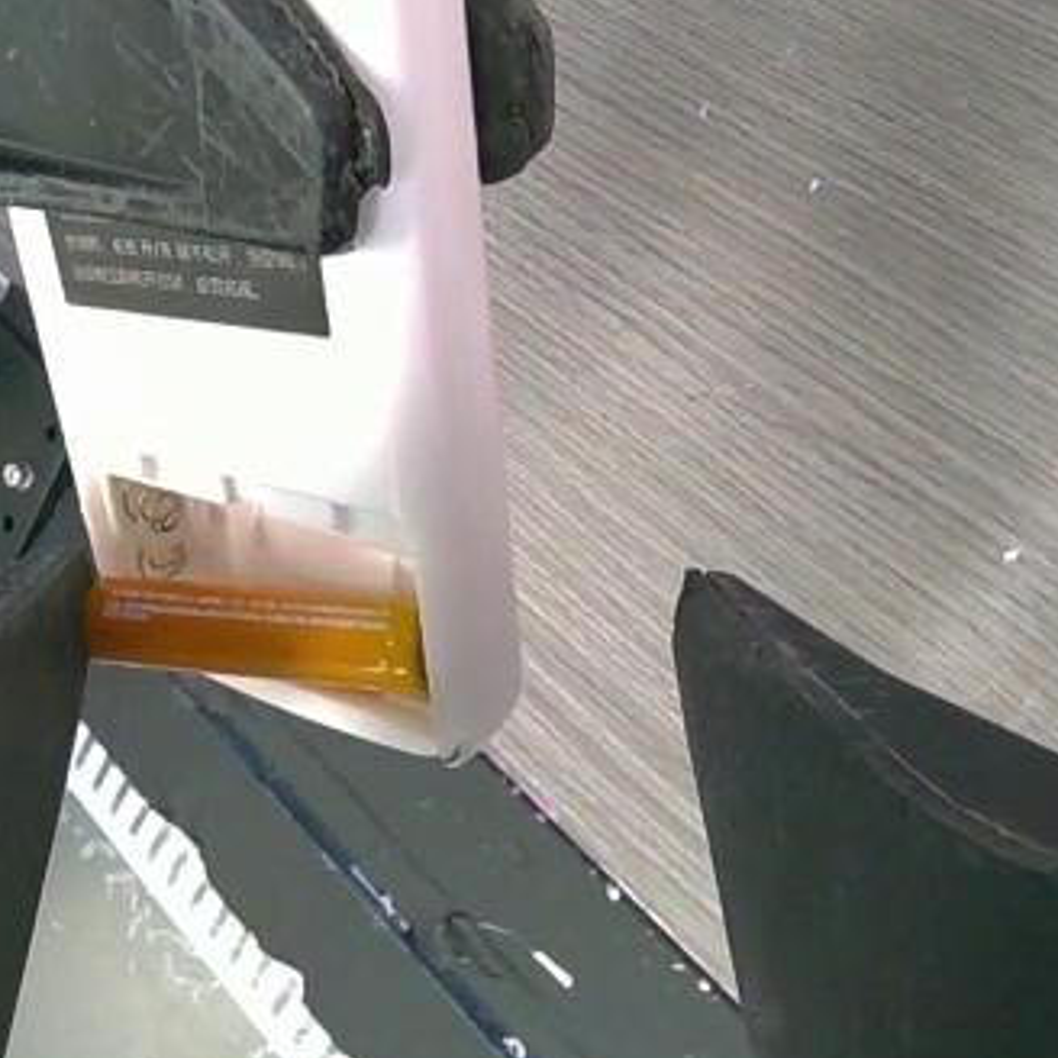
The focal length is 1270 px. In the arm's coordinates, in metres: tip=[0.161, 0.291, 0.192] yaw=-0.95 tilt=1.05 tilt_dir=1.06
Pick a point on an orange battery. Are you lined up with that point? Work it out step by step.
Orange battery: at (340, 643)
Going straight down, the gripper lands at: (381, 587)
Gap right in the picture ≈ 0.008 m (measured parallel to the ground, though from here the point appears left of the landing spot)
Gap up in the picture ≈ -0.004 m
Picture right, in the arm's axes = (cos(yaw), sin(yaw)) = (cos(-0.95), sin(-0.95)) = (0.582, -0.813)
Picture up, in the arm's axes = (-sin(yaw), cos(yaw)) = (0.813, 0.582)
Move = gap right × picture right + gap up × picture up = 0.008 × (0.582, -0.813) + (-0.004) × (0.813, 0.582) = (0.001, -0.009) m
Target = tip + move = (0.161, 0.291) + (0.001, -0.009) = (0.162, 0.282) m
Distance to move = √(0.001² + (-0.009)²) = 0.009 m
Lined up (within 0.02 m)? 0.009 < 0.02, so yes
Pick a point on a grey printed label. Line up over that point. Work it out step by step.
Grey printed label: at (153, 272)
Going straight down, the gripper lands at: (381, 587)
Gap right in the picture ≈ -0.002 m
Gap up in the picture ≈ 0.033 m
Picture right, in the arm's axes = (cos(yaw), sin(yaw)) = (cos(-0.95), sin(-0.95)) = (0.582, -0.813)
Picture up, in the arm's axes = (-sin(yaw), cos(yaw)) = (0.813, 0.582)
Move = gap right × picture right + gap up × picture up = -0.002 × (0.582, -0.813) + 0.033 × (0.813, 0.582) = (0.026, 0.021) m
Target = tip + move = (0.161, 0.291) + (0.026, 0.021) = (0.187, 0.312) m
Distance to move = √(0.026² + 0.021²) = 0.033 m
Lined up already (within 0.02 m)? 0.033 ≥ 0.02, so no
